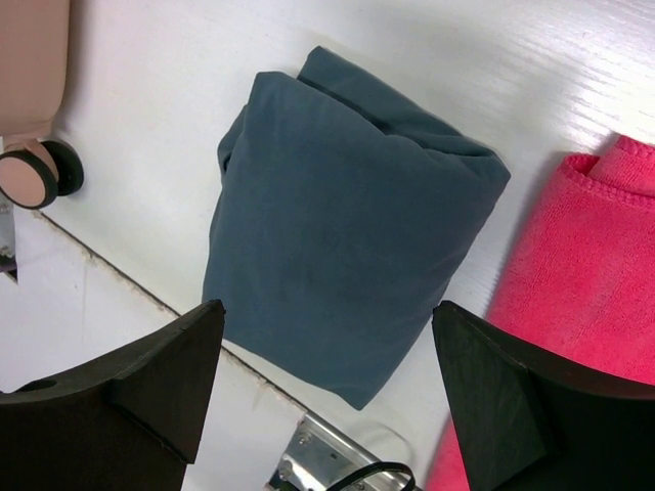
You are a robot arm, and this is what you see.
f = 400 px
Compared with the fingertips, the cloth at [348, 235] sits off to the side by 1.2 cm right.
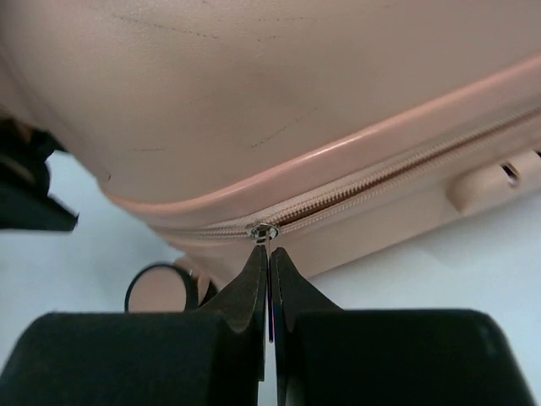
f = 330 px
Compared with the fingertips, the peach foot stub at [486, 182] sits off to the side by 11.1 cm right.
